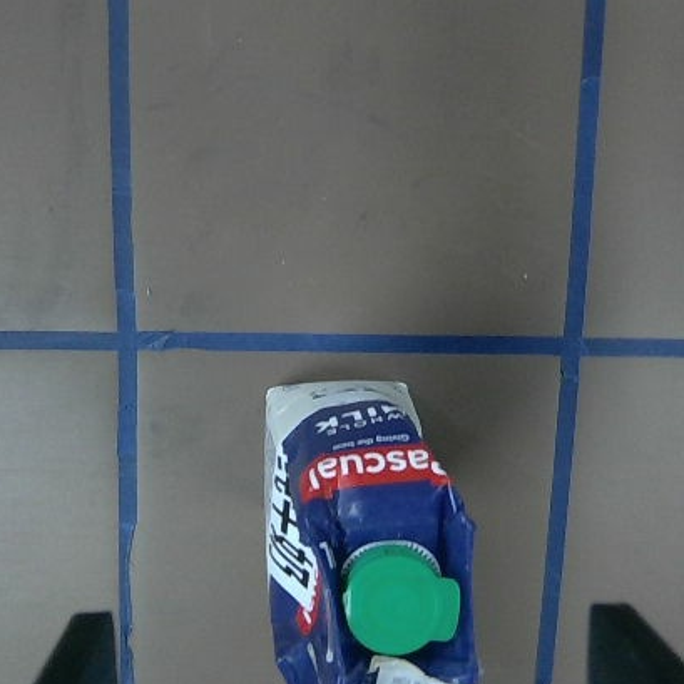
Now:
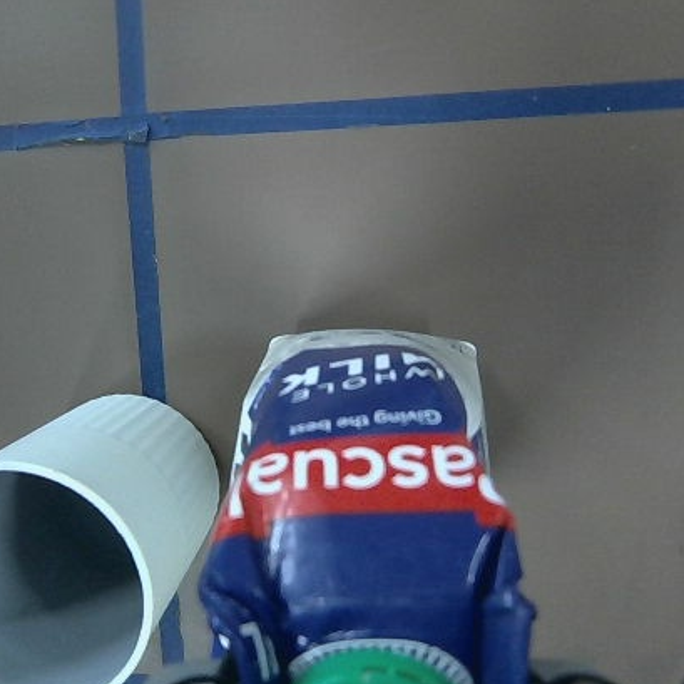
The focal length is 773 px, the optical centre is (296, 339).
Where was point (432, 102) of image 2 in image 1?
out of view
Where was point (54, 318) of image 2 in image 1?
out of view
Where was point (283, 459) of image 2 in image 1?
moved
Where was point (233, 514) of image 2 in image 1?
moved
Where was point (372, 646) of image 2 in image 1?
moved
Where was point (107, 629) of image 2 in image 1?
out of view
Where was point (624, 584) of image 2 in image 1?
[12, 238]
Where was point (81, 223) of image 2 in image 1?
out of view
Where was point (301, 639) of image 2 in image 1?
moved
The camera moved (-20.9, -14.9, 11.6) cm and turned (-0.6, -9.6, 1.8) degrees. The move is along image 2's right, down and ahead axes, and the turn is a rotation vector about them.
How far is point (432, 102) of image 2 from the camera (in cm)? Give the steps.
Same point in image 1: out of view, so can't triangulate
Depth ≈ 28.0 cm
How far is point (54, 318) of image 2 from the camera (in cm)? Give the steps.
Same point in image 1: out of view, so can't triangulate
Depth ≈ 31.7 cm
